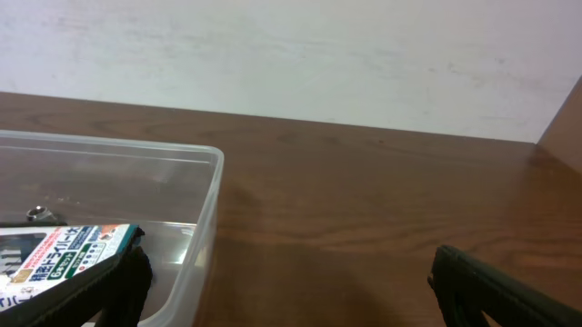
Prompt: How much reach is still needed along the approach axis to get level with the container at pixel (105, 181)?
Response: about 197 mm

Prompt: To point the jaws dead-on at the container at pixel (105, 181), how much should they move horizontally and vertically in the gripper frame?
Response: left by 192 mm / down by 74 mm

